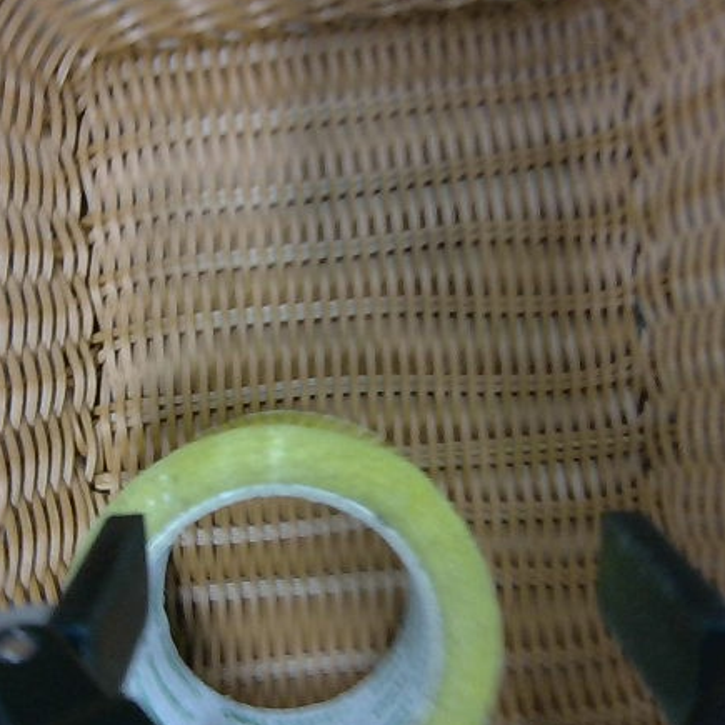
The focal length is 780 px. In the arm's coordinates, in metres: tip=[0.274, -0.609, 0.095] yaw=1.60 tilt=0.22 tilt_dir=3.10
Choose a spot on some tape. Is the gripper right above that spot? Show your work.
Tape: pixel (427, 697)
Spot straight below the gripper: (363, 501)
Offset right in the image ≈ 0.016 m
Offset up in the image ≈ -0.054 m
Image right, in the arm's axes = (cos(yaw), sin(yaw)) = (cos(1.60), sin(1.60)) = (-0.029, 1.000)
Image up, in the arm's axes = (-sin(yaw), cos(yaw)) = (-1.000, -0.029)
Move = offset right × image right + offset up × image up = 0.016 × (-0.029, 1.000) + (-0.054) × (-1.000, -0.029) = (0.054, 0.018) m
New position = tip + move = (0.274, -0.609) + (0.054, 0.018) = (0.328, -0.591) m
Distance to move = √(0.054² + 0.018²) = 0.057 m
Lined up (within 0.02 m)? 0.057 ≥ 0.02, so no
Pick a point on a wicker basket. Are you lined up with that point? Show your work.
Wicker basket: pixel (494, 205)
Spot straight below the gripper: (363, 501)
Offset right in the image ≈ 0.045 m
Offset up in the image ≈ 0.084 m
Image right, in the arm's axes = (cos(yaw), sin(yaw)) = (cos(1.60), sin(1.60)) = (-0.029, 1.000)
Image up, in the arm's axes = (-sin(yaw), cos(yaw)) = (-1.000, -0.029)
Move = offset right × image right + offset up × image up = 0.045 × (-0.029, 1.000) + 0.084 × (-1.000, -0.029) = (-0.085, 0.043) m
New position = tip + move = (0.274, -0.609) + (-0.085, 0.043) = (0.189, -0.566) m
Distance to move = √((-0.085)² + 0.043²) = 0.095 m
Lined up (within 0.02 m)? 0.095 ≥ 0.02, so no
